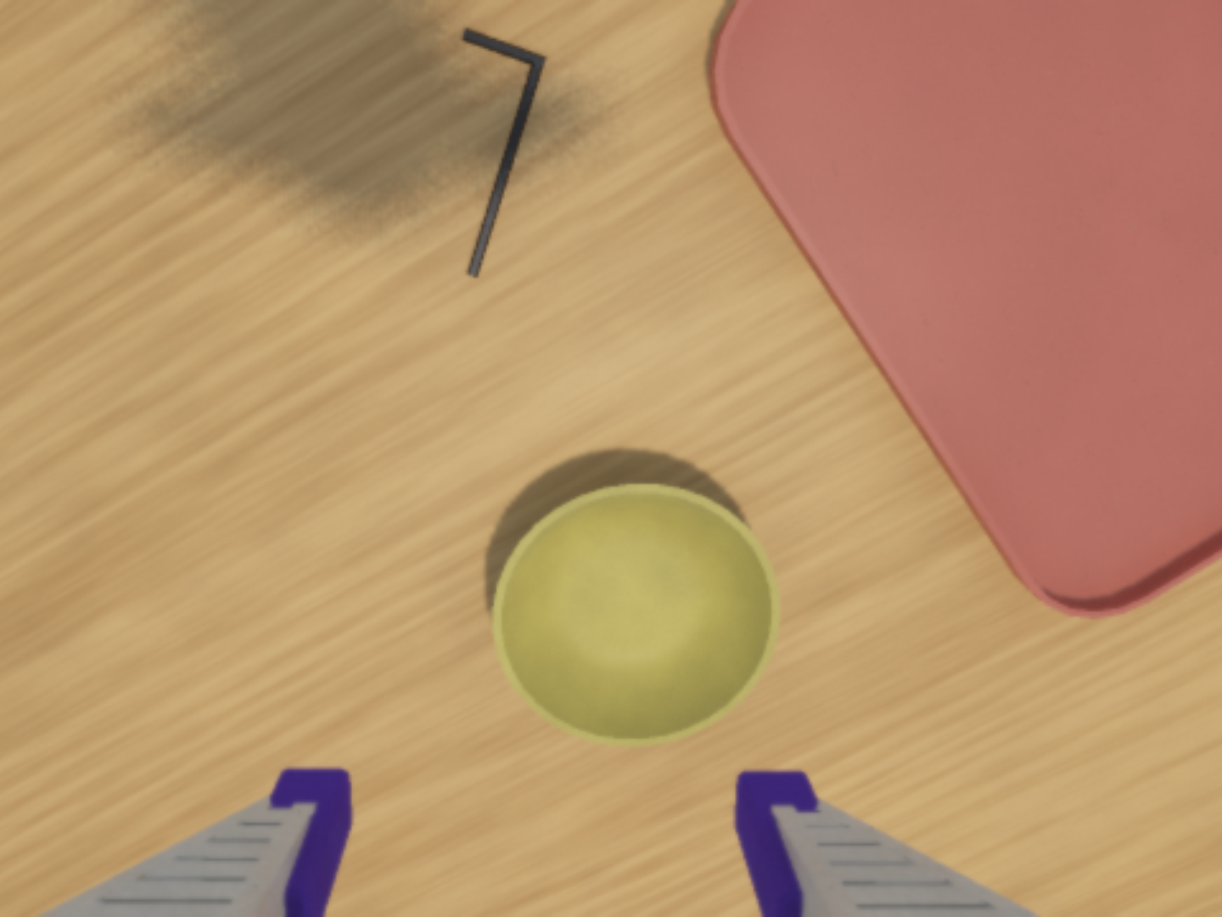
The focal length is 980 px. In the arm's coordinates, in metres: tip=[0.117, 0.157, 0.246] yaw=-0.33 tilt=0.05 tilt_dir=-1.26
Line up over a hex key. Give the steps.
Hex key: at (515, 133)
Where the gripper would land: (524, 366)
Error right in the image: about -0.003 m
Error up in the image: about 0.075 m
Image right, in the arm's axes = (cos(yaw), sin(yaw)) = (cos(-0.33), sin(-0.33)) = (0.946, -0.324)
Image up, in the arm's axes = (-sin(yaw), cos(yaw)) = (0.324, 0.946)
Move = error right * image right + error up * image up = -0.003 * (0.946, -0.324) + 0.075 * (0.324, 0.946) = (0.021, 0.072) m
Goal = tip + move = (0.117, 0.157) + (0.021, 0.072) = (0.138, 0.229) m
Distance to move = sqrt(0.021^2 + 0.072^2) = 0.075 m
Lined up before the move (within 0.02 m)? 0.075 >= 0.02, so no
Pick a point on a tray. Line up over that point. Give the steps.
Tray: at (1073, 258)
Where the gripper would land: (524, 366)
Error right in the image: about 0.182 m
Error up in the image: about 0.035 m
Image right, in the arm's axes = (cos(yaw), sin(yaw)) = (cos(-0.33), sin(-0.33)) = (0.946, -0.324)
Image up, in the arm's axes = (-sin(yaw), cos(yaw)) = (0.324, 0.946)
Move = error right * image right + error up * image up = 0.182 * (0.946, -0.324) + 0.035 * (0.324, 0.946) = (0.184, -0.026) m
Goal = tip + move = (0.117, 0.157) + (0.184, -0.026) = (0.301, 0.131) m
Distance to move = sqrt(0.184^2 + (-0.026)^2) = 0.186 m
Lined up before the move (within 0.02 m)? 0.186 >= 0.02, so no
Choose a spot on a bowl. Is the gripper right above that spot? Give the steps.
Bowl: at (637, 615)
Where the gripper would land: (524, 366)
Error right in the image: about 0.041 m
Error up in the image: about -0.093 m
Image right, in the arm's axes = (cos(yaw), sin(yaw)) = (cos(-0.33), sin(-0.33)) = (0.946, -0.324)
Image up, in the arm's axes = (-sin(yaw), cos(yaw)) = (0.324, 0.946)
Move = error right * image right + error up * image up = 0.041 * (0.946, -0.324) + (-0.093) * (0.324, 0.946) = (0.009, -0.101) m
Goal = tip + move = (0.117, 0.157) + (0.009, -0.101) = (0.126, 0.056) m
Distance to move = sqrt(0.009^2 + (-0.101)^2) = 0.101 m
Lined up (within 0.02 m)? 0.101 >= 0.02, so no
